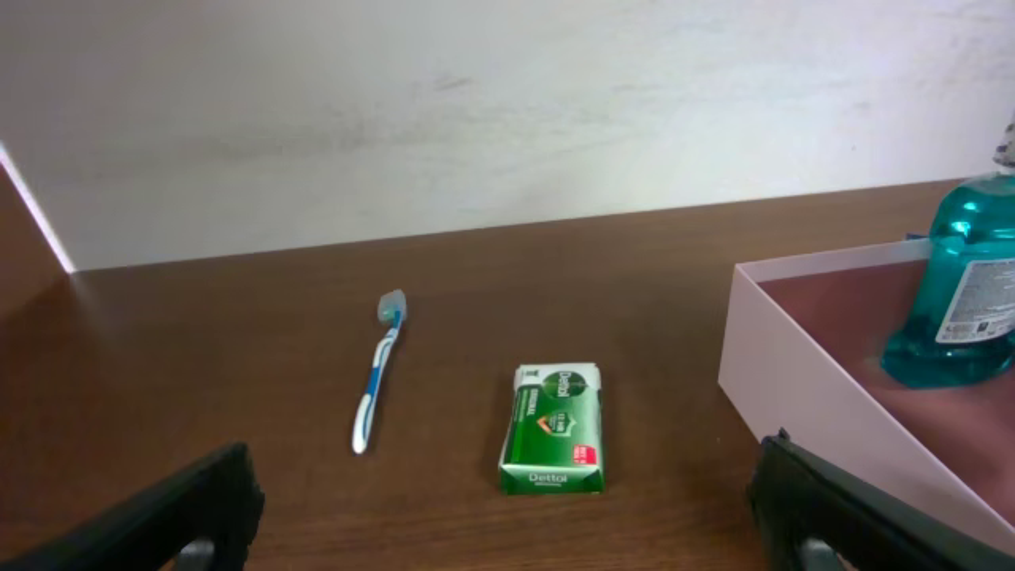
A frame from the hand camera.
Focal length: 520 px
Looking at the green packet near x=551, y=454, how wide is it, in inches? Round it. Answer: 2 inches
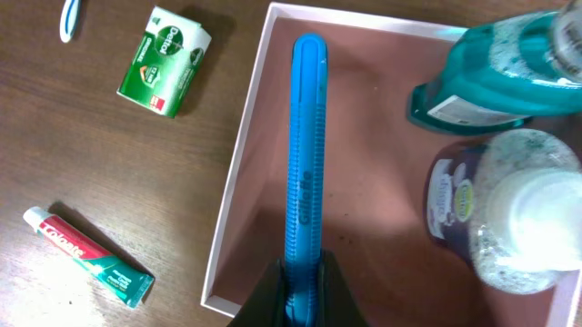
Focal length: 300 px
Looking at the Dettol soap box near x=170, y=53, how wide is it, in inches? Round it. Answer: 2 inches
